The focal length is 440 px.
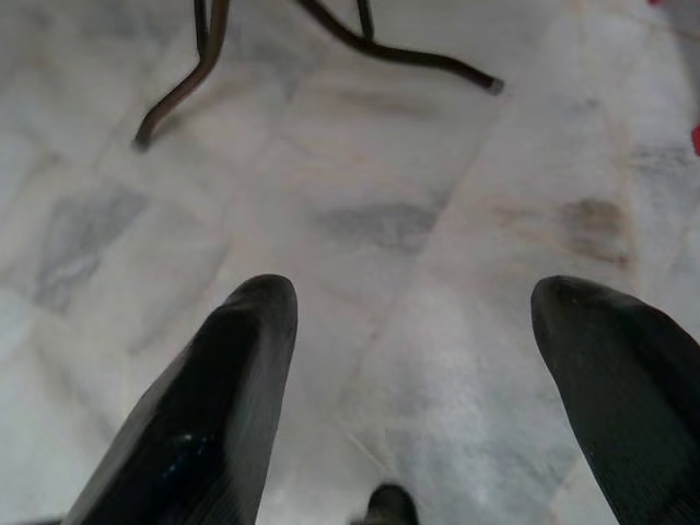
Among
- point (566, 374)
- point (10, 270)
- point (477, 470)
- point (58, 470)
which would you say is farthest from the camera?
point (10, 270)

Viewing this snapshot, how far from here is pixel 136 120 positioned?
836 millimetres

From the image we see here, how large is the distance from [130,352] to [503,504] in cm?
60.1

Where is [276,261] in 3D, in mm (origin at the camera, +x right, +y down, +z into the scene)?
(-121, 4, 722)

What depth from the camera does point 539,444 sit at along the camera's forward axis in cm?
60.1

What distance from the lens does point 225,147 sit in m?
0.809

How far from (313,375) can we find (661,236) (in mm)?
552

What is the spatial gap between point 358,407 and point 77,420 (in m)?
0.450

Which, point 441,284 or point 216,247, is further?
point 216,247

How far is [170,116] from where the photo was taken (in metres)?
0.832

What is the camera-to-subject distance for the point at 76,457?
68.4 centimetres

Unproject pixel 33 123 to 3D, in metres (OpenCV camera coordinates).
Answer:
(-0.619, -0.267, 0.860)

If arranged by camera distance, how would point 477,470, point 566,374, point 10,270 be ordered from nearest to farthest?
1. point 566,374
2. point 477,470
3. point 10,270

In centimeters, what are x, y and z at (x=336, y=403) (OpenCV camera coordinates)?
(-2.1, 21.0, 64.9)

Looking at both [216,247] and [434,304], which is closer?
[434,304]

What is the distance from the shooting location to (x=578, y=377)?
3.24 inches

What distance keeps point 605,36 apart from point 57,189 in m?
1.033

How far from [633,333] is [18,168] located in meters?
1.052

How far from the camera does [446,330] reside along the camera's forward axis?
653 mm

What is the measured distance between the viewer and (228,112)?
2.703 ft

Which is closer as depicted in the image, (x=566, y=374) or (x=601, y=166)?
(x=566, y=374)

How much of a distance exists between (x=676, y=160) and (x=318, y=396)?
64.9cm

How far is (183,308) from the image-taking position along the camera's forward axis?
2.377 ft
